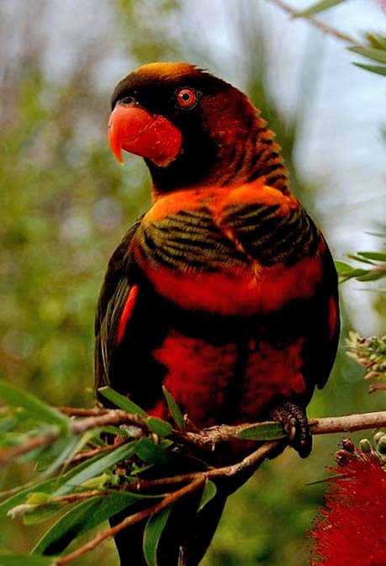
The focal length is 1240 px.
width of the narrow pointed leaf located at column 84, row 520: 0.4 inches
